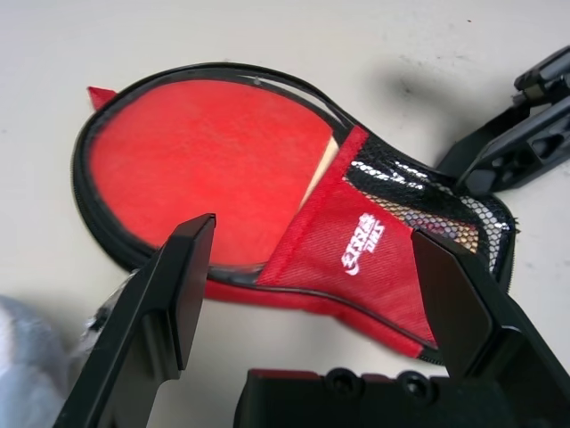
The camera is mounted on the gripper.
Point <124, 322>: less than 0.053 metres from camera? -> Nope
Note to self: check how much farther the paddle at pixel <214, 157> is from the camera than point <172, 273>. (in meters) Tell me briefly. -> With point <172, 273> set to zero depth, the paddle at pixel <214, 157> sits at 0.146 metres.
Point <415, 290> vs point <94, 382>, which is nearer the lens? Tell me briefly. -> Comparing point <415, 290> with point <94, 382>, the nearer to the camera is point <94, 382>.
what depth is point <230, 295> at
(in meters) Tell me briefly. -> The camera sees point <230, 295> at a depth of 0.194 metres.
